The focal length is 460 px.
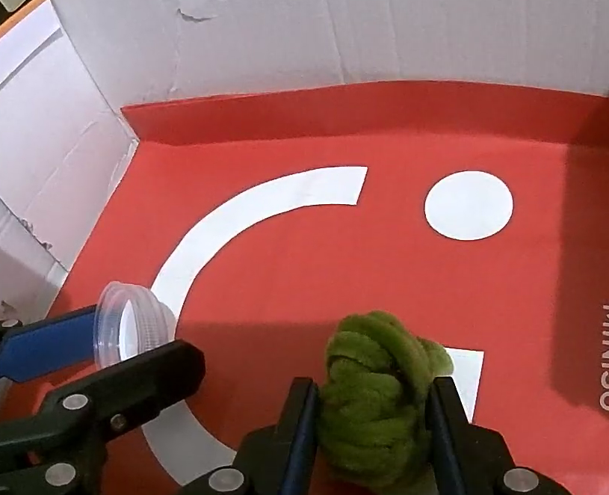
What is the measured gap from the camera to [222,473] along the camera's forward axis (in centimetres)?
7.7

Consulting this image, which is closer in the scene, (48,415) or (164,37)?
(48,415)

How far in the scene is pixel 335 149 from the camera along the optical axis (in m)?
0.196

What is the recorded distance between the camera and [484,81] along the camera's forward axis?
152 mm

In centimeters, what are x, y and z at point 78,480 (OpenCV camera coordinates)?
(-4.7, 4.5, 7.6)

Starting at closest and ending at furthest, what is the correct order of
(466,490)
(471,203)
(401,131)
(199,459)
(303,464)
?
(466,490)
(303,464)
(199,459)
(471,203)
(401,131)

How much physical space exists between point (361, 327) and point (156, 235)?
0.122m

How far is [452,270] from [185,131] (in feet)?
0.497

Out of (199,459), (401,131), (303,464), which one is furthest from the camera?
(401,131)

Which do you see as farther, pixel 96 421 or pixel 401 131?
pixel 401 131

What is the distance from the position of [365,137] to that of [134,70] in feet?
0.391

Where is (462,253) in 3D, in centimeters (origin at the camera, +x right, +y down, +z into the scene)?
(5.3, 0.2, 14.8)

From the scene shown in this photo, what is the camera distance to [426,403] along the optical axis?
10.4cm

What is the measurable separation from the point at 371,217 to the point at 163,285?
0.087 metres

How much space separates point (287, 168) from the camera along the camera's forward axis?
199 millimetres

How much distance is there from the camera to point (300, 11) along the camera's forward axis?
15.9 centimetres

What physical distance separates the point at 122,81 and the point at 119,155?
0.044 metres

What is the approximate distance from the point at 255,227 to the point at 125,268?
6.4cm

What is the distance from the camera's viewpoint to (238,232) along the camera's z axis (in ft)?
0.611

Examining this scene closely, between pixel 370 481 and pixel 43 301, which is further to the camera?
pixel 43 301

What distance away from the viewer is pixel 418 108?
0.570ft

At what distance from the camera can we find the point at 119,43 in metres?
0.194

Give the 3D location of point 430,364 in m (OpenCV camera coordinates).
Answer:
(0.034, 0.032, 0.120)
